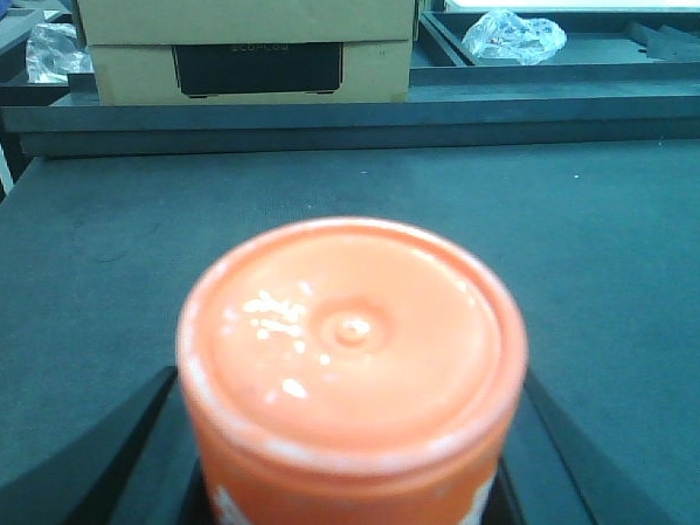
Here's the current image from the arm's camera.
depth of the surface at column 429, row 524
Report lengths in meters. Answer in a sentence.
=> The distance from the camera to the surface at column 429, row 524 is 0.079 m.
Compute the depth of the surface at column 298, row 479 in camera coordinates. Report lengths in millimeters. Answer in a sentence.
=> The surface at column 298, row 479 sits 74 mm from the camera.
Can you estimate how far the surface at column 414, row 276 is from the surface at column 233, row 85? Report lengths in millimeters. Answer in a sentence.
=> Going straight from the surface at column 233, row 85 to the surface at column 414, row 276 covers 811 mm.
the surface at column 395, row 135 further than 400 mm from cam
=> yes
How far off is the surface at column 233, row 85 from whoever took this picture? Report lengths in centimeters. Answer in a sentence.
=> Measured from the camera, the surface at column 233, row 85 is 84.2 cm away.
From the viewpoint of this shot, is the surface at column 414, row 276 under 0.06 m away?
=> no
